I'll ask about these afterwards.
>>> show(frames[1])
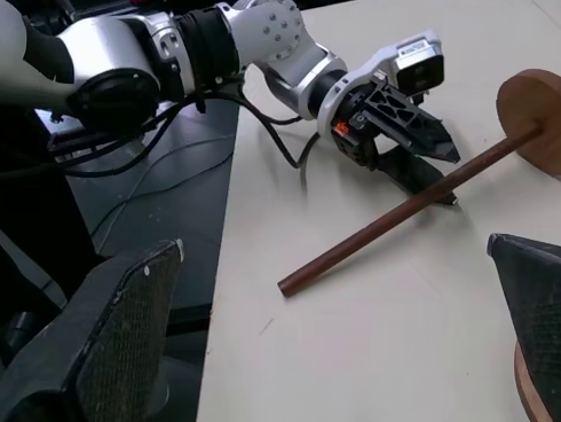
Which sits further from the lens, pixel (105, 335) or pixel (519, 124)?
Pixel (519, 124).
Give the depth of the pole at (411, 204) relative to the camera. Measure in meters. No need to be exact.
0.33 meters.
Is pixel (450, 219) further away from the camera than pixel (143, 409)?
Yes.
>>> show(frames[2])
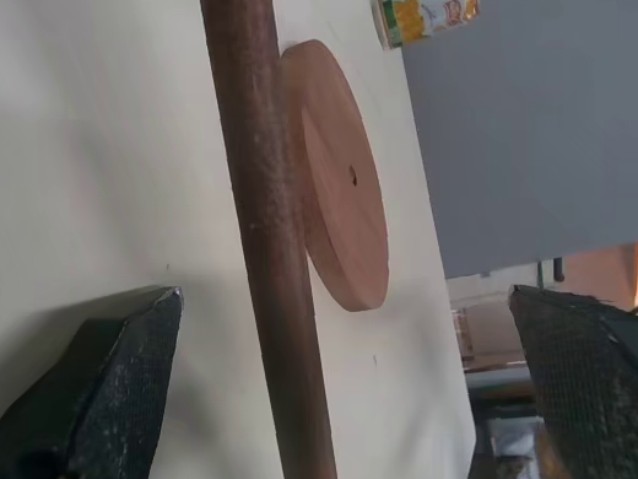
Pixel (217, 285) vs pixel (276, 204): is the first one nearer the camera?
No.
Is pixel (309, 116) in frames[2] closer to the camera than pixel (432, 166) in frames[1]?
Yes.
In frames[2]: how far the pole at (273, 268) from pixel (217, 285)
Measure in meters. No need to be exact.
0.04 meters.
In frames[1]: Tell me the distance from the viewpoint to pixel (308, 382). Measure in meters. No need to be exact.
0.28 meters.
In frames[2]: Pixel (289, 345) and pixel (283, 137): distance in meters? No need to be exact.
0.04 meters.
